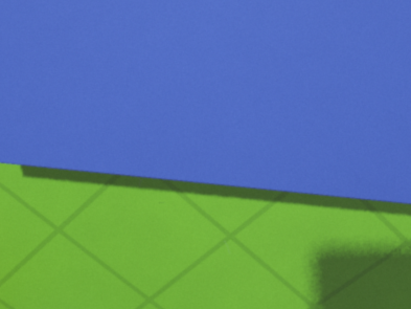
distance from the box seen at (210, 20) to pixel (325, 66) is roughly 3 cm
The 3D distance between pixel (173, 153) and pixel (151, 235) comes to 6 cm.
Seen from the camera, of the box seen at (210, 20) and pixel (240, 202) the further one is pixel (240, 202).
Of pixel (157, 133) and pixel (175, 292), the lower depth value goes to pixel (157, 133).
